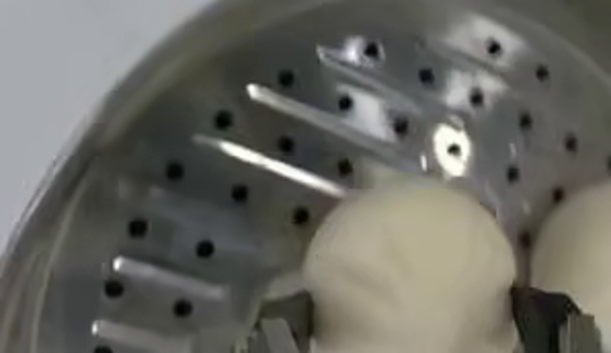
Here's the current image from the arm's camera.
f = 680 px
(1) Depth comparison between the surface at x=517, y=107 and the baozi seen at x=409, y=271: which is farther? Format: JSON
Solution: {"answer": "surface at x=517, y=107"}
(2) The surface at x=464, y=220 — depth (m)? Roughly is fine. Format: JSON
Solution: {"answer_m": 0.23}
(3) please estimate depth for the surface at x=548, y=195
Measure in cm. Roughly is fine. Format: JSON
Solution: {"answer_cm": 29}
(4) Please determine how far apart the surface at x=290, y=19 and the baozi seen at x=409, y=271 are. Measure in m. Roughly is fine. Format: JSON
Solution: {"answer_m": 0.11}
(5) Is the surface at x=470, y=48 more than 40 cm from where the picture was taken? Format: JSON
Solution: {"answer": false}
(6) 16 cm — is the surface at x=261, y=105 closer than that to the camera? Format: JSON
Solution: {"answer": false}
